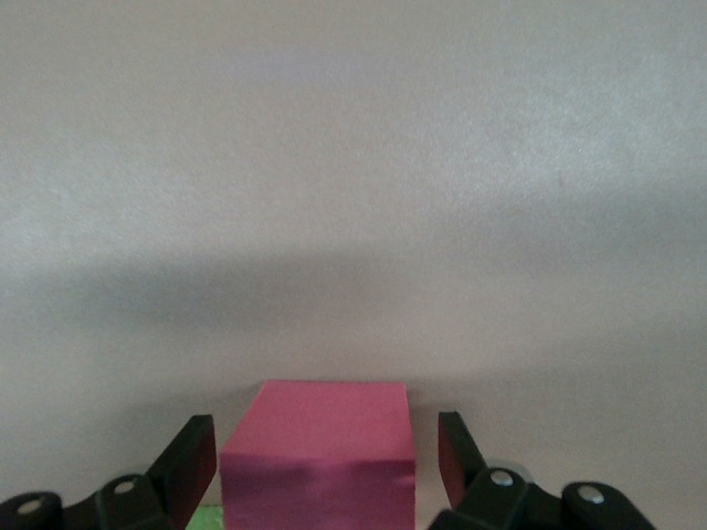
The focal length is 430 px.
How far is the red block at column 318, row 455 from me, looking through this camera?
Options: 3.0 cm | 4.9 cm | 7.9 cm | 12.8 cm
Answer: 12.8 cm
